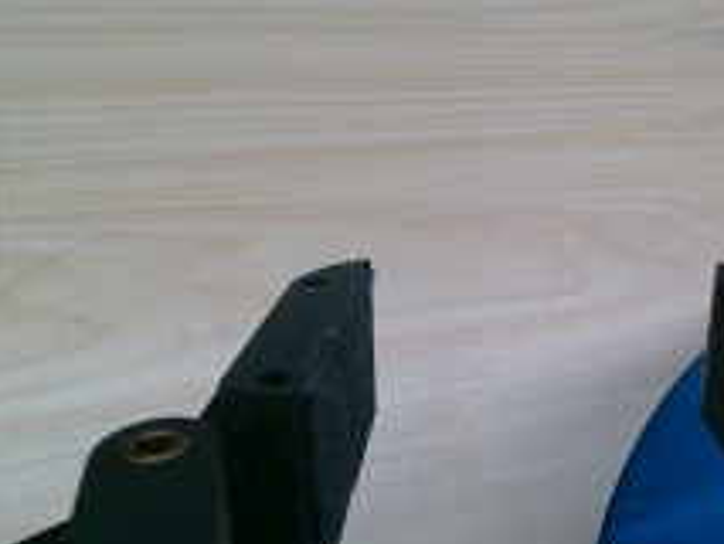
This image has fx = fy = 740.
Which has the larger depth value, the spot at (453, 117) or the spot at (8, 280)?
spot at (453, 117)
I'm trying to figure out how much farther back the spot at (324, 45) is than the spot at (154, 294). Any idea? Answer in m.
0.062
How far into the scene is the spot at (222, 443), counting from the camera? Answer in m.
0.077
